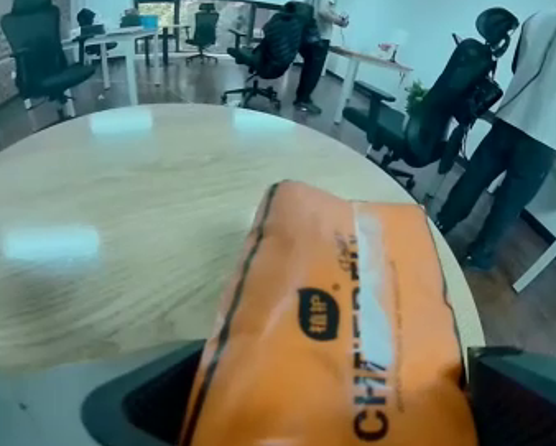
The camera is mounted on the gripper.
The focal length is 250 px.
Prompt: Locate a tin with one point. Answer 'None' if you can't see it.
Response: None

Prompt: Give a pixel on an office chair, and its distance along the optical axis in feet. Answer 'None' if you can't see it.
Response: (440,125), 3.4 feet

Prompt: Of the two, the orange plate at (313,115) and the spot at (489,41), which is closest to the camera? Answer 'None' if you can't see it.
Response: None

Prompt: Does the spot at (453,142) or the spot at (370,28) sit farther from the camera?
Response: the spot at (370,28)

